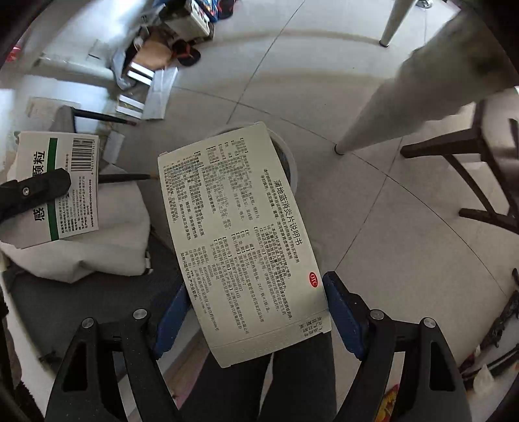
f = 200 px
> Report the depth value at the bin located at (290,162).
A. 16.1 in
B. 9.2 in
A
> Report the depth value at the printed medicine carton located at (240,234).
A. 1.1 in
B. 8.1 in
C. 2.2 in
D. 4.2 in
D
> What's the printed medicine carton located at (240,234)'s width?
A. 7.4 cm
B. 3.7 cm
A
